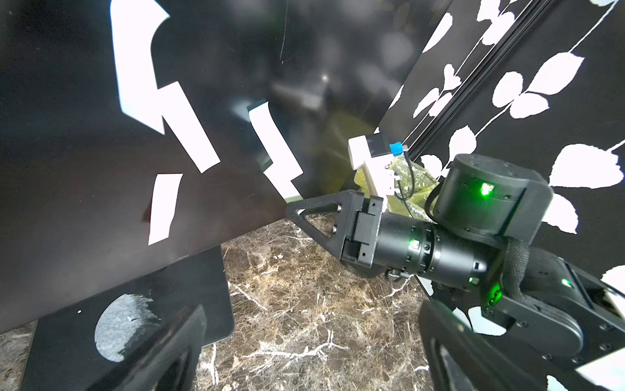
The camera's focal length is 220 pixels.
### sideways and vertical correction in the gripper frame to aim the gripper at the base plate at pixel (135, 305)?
Shift 28.4 cm left and 23.3 cm down.

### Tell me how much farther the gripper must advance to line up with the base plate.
17.9 cm.

